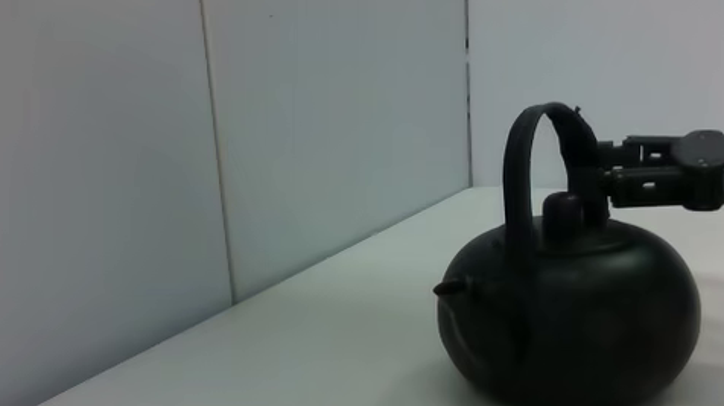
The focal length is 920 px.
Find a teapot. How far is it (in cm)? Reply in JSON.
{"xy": [569, 312], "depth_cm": 45.4}
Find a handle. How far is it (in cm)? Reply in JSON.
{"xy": [527, 152], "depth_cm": 46.6}
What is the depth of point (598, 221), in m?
0.495
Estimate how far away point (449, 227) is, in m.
0.858
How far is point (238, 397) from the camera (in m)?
0.547
